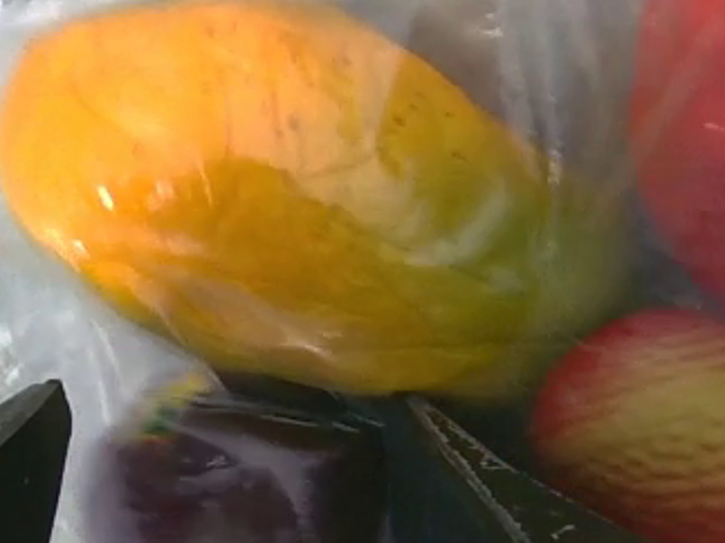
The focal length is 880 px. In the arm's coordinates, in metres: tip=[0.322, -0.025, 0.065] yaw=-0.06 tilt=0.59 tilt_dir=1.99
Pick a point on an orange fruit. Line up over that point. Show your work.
Orange fruit: at (252, 171)
Spot straight below the gripper: (222, 410)
Gap right in the picture ≈ 0.008 m
Gap up in the picture ≈ 0.044 m
Picture right, in the arm's axes = (cos(yaw), sin(yaw)) = (cos(-0.06), sin(-0.06)) = (0.998, -0.060)
Picture up, in the arm's axes = (-sin(yaw), cos(yaw)) = (0.060, 0.998)
Move = gap right × picture right + gap up × picture up = 0.008 × (0.998, -0.060) + 0.044 × (0.060, 0.998) = (0.011, 0.043) m
Goal = tip + move = (0.322, -0.025) + (0.011, 0.043) = (0.333, 0.018) m
Distance to move = √(0.011² + 0.043²) = 0.044 m
Lined up before moving (within 0.02 m)? 0.044 ≥ 0.02, so no
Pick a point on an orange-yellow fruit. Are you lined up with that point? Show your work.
Orange-yellow fruit: at (672, 422)
Spot straight below the gripper: (222, 410)
Gap right in the picture ≈ 0.065 m
Gap up in the picture ≈ 0.019 m
Picture right, in the arm's axes = (cos(yaw), sin(yaw)) = (cos(-0.06), sin(-0.06)) = (0.998, -0.060)
Picture up, in the arm's axes = (-sin(yaw), cos(yaw)) = (0.060, 0.998)
Move = gap right × picture right + gap up × picture up = 0.065 × (0.998, -0.060) + 0.019 × (0.060, 0.998) = (0.066, 0.015) m
Goal = tip + move = (0.322, -0.025) + (0.066, 0.015) = (0.388, -0.010) m
Distance to move = √(0.066² + 0.015²) = 0.068 m
Lined up (within 0.02 m)? 0.068 ≥ 0.02, so no
